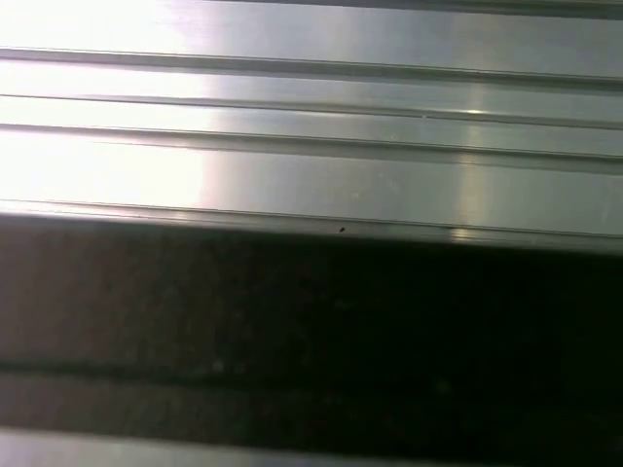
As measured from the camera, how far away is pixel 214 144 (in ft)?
0.667

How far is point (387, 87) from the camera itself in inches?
7.71

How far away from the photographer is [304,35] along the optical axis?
7.77 inches

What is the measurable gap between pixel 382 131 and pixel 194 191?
0.102m

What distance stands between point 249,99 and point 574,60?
0.164 m

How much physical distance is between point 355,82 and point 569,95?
107mm

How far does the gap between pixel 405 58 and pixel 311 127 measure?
5.9 centimetres

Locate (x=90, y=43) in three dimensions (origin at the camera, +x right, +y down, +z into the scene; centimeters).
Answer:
(-11.5, -10.2, 19.9)

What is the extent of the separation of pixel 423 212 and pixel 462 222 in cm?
2.0

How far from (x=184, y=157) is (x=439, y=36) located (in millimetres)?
146

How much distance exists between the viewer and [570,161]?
0.193m

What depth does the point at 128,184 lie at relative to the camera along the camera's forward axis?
0.670 ft

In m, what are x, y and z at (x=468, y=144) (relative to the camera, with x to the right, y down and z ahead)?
(0.081, -0.048, 0.196)

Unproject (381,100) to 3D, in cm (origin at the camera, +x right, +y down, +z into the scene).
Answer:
(3.6, -7.0, 19.6)

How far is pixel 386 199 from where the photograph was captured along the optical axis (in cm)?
19.8

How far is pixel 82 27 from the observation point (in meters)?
0.200

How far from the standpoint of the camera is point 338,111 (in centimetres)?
19.7

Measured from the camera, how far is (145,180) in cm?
20.4
